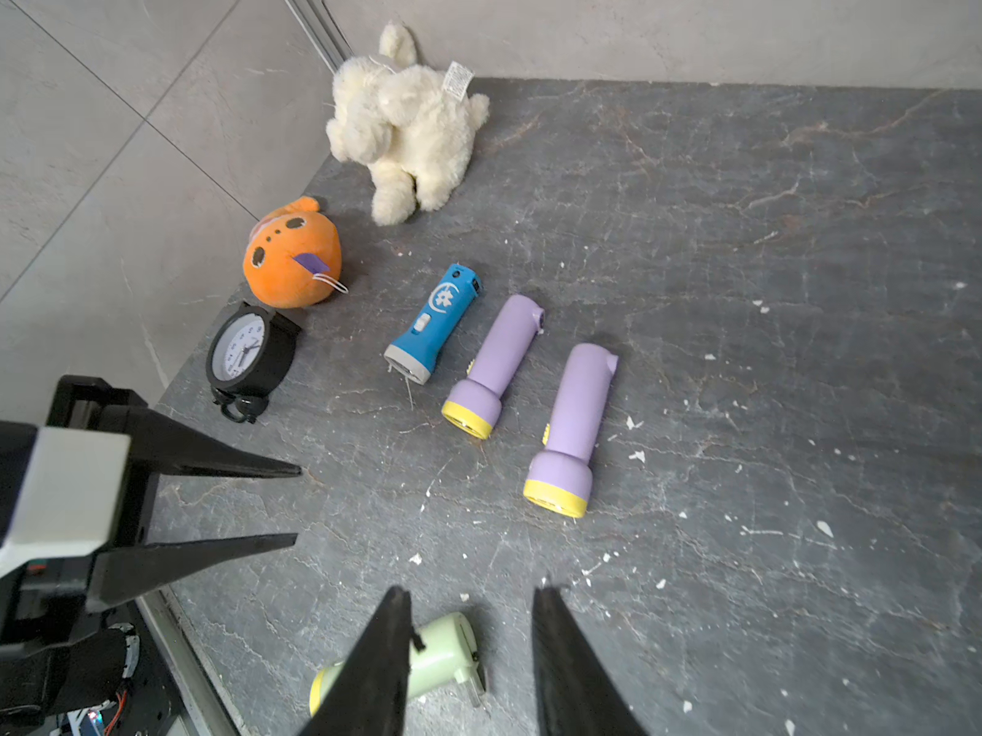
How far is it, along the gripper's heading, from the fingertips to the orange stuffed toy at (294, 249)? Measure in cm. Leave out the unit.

39.3

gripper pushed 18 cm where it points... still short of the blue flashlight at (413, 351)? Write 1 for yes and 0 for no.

1

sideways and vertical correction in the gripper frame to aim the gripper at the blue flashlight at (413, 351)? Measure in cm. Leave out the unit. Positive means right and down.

[-6.1, 6.8]

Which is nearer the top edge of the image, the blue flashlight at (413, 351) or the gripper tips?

the blue flashlight at (413, 351)

